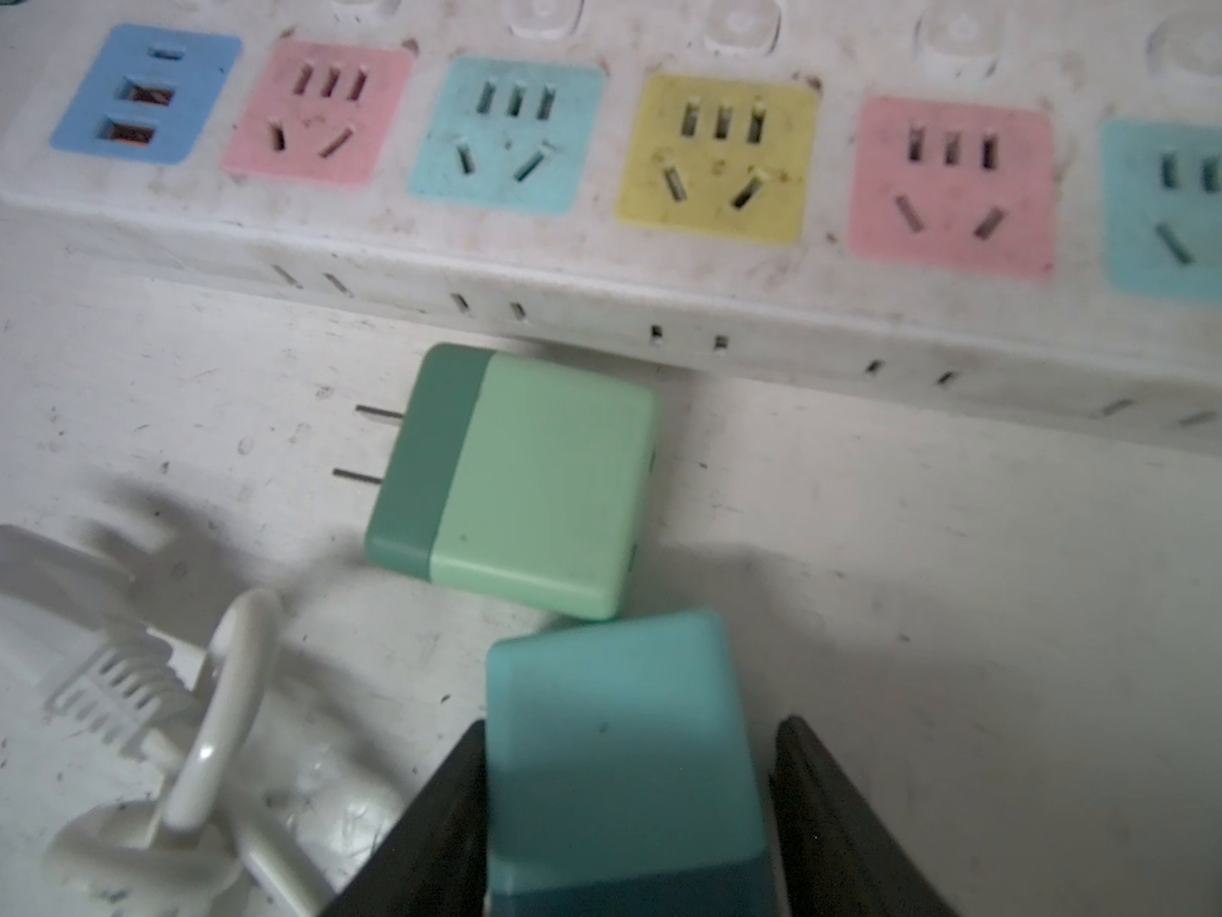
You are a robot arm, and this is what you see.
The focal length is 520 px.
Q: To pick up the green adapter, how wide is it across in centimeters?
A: 4.4 centimetres
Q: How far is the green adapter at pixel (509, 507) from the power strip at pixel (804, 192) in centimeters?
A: 7.3 centimetres
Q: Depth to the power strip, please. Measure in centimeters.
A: 9.2 centimetres
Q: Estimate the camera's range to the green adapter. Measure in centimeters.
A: 8.6 centimetres
